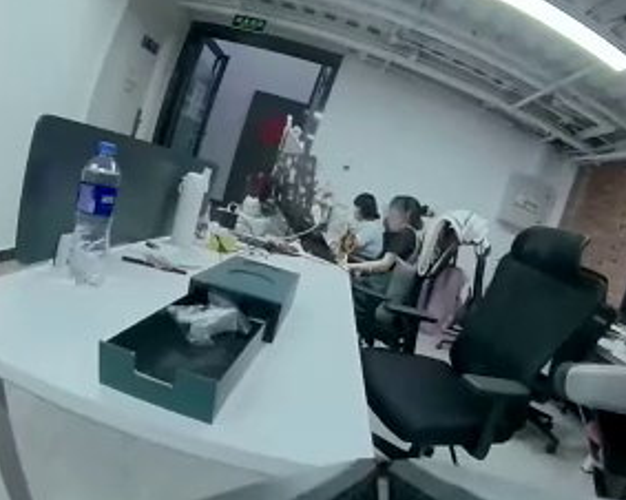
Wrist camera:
Question: How far is the spot at pixel column 503, row 498 from where the picture was taken in meters?
Answer: 0.06

Question: How far is the spot at pixel column 567, row 16 from where the picture was taken in meters?
Answer: 1.41

Question: How far is the spot at pixel column 242, row 277 from where the picture was taken in meters?
Answer: 0.59

Question: How far is the spot at pixel column 237, row 71 from where the picture was taken in meters?
Answer: 4.21

Question: How far is the spot at pixel column 158, row 107 from where the picture was taken in meters?
Answer: 3.74

Question: How far is the spot at pixel column 335, row 129 from where the picture was taken in meters?
Answer: 3.81

Question: Looking at this photo, what's the depth of the spot at pixel column 330, row 96 in meters?
Answer: 3.78

